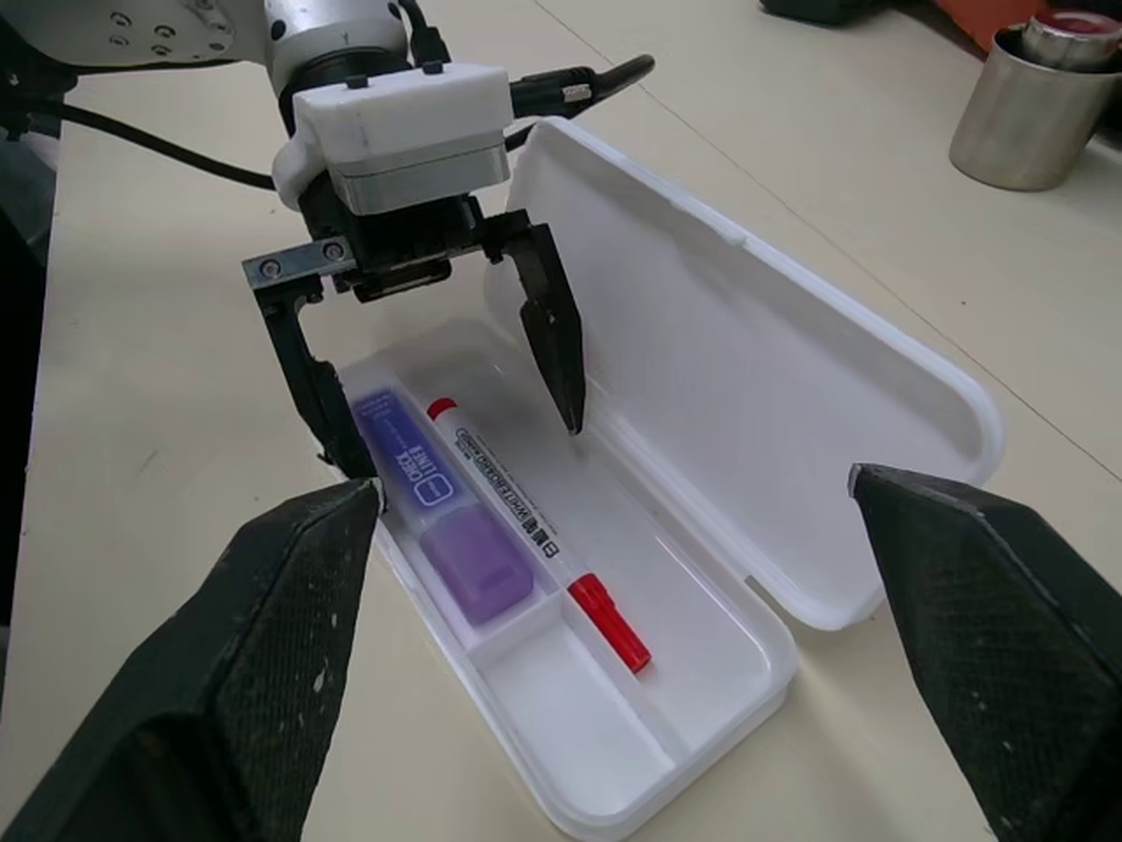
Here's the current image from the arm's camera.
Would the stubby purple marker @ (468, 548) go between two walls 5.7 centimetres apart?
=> yes
